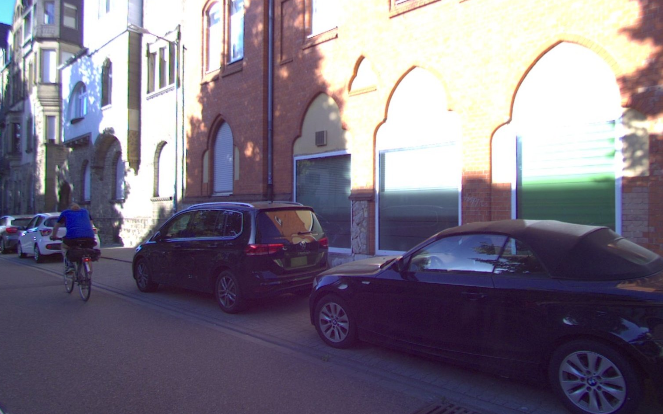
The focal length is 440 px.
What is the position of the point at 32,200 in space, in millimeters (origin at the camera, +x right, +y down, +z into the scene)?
(-18814, -422, 28413)

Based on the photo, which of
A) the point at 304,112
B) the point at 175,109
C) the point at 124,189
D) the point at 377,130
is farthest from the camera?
the point at 124,189

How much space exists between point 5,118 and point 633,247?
142ft

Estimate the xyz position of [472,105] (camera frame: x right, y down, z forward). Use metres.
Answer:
(2.54, -1.78, 7.73)

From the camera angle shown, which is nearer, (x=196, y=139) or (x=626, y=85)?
(x=626, y=85)

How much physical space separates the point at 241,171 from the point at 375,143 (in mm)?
4542

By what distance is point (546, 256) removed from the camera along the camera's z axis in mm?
3346

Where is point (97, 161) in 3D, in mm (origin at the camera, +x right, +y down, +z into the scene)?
(-10546, -2001, 20205)

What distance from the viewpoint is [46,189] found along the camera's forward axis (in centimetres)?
2716

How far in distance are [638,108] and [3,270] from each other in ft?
48.4

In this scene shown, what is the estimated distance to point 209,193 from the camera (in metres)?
13.6

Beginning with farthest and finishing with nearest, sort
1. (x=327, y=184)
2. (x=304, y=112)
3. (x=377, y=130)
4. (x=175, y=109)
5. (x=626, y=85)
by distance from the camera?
(x=327, y=184), (x=175, y=109), (x=304, y=112), (x=377, y=130), (x=626, y=85)

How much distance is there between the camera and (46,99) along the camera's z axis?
89.5ft

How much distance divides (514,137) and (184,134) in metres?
11.4

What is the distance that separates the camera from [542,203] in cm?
697

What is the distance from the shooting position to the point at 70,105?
22684 mm

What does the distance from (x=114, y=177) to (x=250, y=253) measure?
1602 cm

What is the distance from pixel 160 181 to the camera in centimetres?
1679

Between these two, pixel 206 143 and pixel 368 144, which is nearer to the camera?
pixel 368 144

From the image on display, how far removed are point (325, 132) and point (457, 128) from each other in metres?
3.44

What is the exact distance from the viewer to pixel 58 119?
27.7 metres

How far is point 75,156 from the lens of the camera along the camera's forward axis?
23.3m

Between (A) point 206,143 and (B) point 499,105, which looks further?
(A) point 206,143
